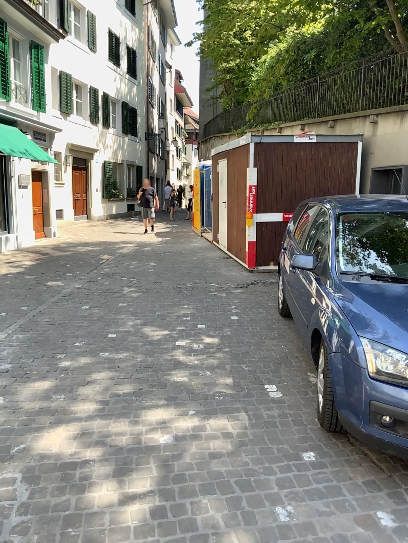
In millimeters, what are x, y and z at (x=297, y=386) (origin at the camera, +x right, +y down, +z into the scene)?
(728, 915, 3557)

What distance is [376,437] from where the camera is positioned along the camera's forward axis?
2.35 meters

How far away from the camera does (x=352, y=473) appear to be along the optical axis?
2.47 metres

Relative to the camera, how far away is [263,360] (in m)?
4.09

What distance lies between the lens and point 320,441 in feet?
9.09

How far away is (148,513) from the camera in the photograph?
7.12ft

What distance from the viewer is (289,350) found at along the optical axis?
4.36m

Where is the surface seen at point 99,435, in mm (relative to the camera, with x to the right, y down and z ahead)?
(-661, 1040, 2848)

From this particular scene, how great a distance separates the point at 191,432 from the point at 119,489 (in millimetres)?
654

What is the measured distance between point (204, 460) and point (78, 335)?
8.78ft

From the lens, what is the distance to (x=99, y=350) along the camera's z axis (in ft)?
14.5

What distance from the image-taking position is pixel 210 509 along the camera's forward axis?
2201 mm

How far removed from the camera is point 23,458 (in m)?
2.62

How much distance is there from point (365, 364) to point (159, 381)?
1.82 m

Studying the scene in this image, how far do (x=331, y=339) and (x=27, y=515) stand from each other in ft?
5.87

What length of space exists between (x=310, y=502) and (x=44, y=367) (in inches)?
103

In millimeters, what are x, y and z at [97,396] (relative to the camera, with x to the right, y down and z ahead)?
(-803, 952, 3391)
